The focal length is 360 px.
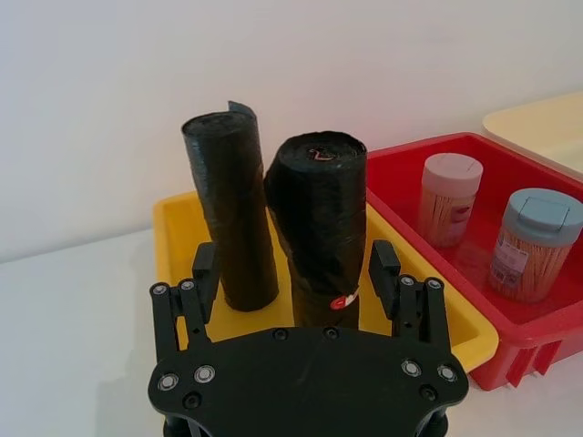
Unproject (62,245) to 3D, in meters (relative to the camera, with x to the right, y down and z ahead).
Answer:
(-0.262, 0.029, 0.408)

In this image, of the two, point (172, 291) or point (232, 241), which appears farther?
point (232, 241)

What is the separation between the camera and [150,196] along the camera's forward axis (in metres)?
0.422

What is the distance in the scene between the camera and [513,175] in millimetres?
392

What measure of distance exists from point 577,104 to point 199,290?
59.8cm

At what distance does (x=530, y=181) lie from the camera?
0.374 meters

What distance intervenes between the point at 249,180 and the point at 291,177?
0.076m

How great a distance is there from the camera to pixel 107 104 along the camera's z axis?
0.355 metres

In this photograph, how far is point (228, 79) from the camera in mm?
382

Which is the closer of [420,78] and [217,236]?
[217,236]

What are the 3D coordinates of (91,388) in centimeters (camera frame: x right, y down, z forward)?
(-15.2, 12.8, 27.0)

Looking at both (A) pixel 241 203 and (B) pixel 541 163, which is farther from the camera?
(B) pixel 541 163

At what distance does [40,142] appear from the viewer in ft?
1.137

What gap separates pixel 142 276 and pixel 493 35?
0.517m

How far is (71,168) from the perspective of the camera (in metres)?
0.372

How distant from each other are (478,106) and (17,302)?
607mm

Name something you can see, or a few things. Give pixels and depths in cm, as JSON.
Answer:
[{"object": "plain black roll", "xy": [229, 209], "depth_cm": 25.4}, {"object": "garbage bag", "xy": [319, 228], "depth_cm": 18.9}]

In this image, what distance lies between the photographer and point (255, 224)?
0.892ft
